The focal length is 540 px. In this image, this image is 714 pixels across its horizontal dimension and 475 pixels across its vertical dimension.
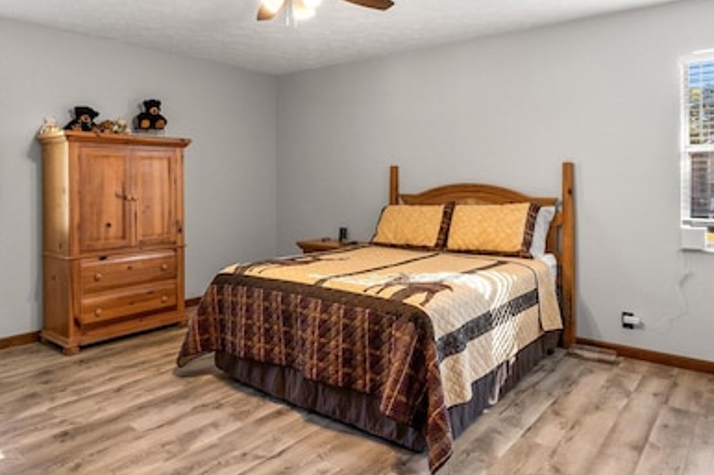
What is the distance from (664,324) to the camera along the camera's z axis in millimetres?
3965

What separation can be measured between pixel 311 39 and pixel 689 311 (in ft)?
11.2

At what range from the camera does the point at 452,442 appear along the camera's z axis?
103 inches

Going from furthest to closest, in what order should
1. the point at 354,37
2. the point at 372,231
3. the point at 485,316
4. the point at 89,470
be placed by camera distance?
1. the point at 372,231
2. the point at 354,37
3. the point at 485,316
4. the point at 89,470

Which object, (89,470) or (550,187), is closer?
(89,470)

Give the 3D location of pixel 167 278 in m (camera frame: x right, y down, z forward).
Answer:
(-1.61, 0.33, 4.55)

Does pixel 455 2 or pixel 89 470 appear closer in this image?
pixel 89 470

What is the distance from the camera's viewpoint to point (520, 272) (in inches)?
144

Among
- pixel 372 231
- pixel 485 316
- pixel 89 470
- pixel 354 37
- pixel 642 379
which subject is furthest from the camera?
pixel 372 231

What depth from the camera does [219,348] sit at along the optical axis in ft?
11.5

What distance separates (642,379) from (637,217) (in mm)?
1099

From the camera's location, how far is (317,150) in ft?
18.7

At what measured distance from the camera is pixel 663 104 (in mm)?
3828

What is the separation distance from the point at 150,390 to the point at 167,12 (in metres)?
2.55

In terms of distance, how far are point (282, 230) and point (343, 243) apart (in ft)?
3.88

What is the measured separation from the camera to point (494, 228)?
4203 mm

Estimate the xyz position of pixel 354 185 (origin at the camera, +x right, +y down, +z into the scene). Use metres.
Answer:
(-0.04, -0.54, 5.48)

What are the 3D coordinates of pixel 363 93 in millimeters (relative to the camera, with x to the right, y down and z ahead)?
(56, -1444, 5302)

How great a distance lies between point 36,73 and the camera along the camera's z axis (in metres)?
3.94

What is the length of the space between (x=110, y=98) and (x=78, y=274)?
154 centimetres

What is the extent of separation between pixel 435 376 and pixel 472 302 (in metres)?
0.58

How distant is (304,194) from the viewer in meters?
5.87

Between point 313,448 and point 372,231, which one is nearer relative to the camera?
point 313,448
